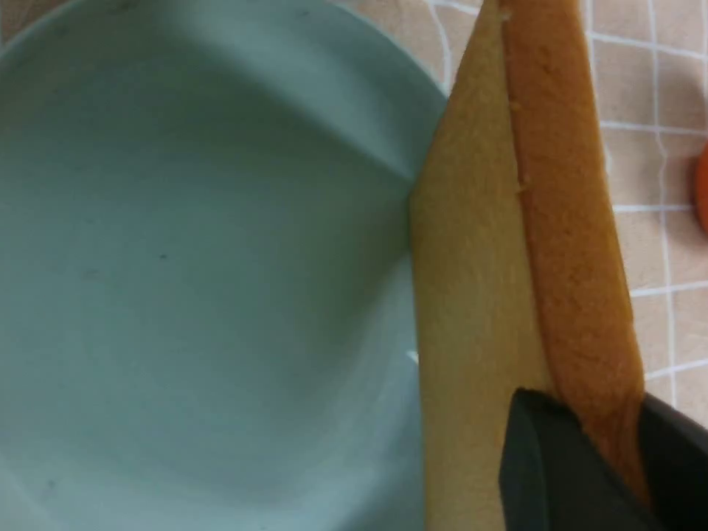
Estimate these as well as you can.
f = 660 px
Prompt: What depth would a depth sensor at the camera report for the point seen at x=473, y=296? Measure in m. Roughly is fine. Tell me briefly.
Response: Close to 0.14 m.

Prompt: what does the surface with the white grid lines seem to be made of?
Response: it looks like fabric, maybe a tablecloth.

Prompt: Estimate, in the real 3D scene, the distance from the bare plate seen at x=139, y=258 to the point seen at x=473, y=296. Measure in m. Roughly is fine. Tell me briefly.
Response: Close to 0.09 m.

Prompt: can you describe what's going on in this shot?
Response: a dark gripper is holding a thick yellowish-tan item with a browner edge, right by a pale blue-green round dish. the surface underneath is pinkish-beige with white grid lines. part of something orange-red peeks in at the right edge.

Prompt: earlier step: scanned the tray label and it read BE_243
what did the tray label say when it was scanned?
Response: BE_243

